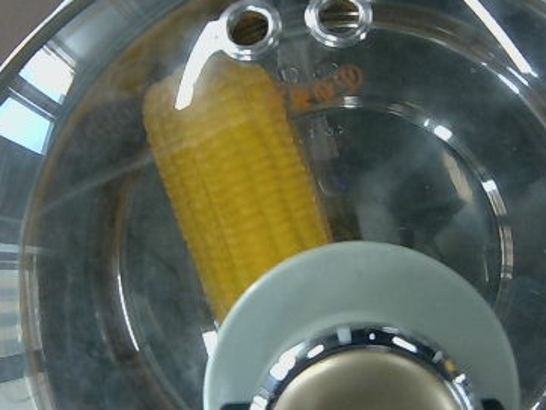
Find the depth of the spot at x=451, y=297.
6.0 inches

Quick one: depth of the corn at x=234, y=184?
8.8 inches

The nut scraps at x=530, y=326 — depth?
no nut scraps visible

